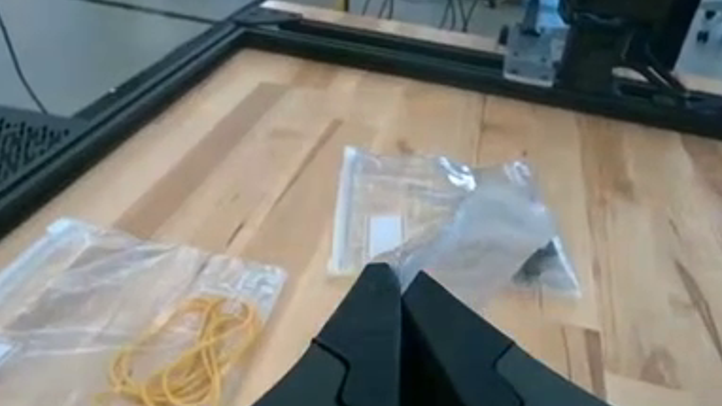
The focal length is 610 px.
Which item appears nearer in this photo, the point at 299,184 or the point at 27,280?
the point at 27,280

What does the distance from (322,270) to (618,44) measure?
393 millimetres

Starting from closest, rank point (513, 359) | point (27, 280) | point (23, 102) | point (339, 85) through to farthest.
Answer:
point (513, 359) < point (27, 280) < point (339, 85) < point (23, 102)

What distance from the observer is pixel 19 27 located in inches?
99.94

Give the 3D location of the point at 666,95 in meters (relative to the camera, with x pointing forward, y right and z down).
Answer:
(0.618, 0.304, -0.108)

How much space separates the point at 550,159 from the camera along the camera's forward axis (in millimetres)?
530

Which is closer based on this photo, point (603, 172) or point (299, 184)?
point (299, 184)

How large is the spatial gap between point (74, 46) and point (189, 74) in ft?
7.21

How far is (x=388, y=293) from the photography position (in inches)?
3.62

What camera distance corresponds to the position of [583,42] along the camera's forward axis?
0.59 m

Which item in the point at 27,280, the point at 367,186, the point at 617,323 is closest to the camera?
the point at 27,280

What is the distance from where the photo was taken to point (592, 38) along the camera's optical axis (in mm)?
588

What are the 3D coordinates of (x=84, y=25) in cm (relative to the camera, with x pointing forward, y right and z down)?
(263.6, -122.4, -78.6)

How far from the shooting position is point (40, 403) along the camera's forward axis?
27.5cm

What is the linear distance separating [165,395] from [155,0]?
10.065ft

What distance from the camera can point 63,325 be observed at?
315mm

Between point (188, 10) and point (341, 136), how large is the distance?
2702 millimetres

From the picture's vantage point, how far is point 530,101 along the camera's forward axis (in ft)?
2.05

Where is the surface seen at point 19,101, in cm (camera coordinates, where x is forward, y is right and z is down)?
(202.8, -116.3, -34.8)

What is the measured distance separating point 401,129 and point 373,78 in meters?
0.11

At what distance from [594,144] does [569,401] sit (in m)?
0.54

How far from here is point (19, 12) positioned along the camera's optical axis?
2.68 m

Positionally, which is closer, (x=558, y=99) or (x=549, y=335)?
(x=549, y=335)
